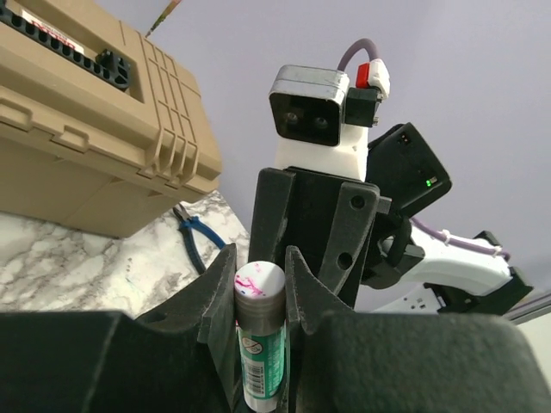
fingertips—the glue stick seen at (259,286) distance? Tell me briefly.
Something like 2.8 cm.
